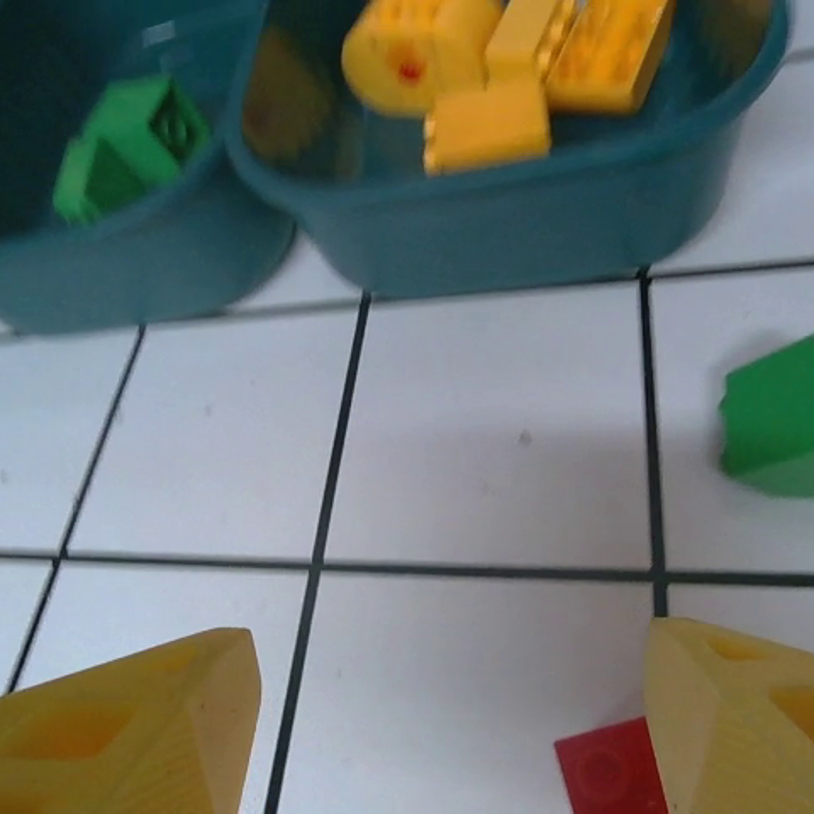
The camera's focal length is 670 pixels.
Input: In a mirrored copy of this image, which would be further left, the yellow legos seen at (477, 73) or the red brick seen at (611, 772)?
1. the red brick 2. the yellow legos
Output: 1. the red brick
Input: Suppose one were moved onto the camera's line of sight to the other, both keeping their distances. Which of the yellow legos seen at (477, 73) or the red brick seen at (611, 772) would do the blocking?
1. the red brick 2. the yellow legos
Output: 1. the red brick
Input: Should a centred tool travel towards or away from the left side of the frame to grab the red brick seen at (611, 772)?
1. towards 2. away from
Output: 2. away from
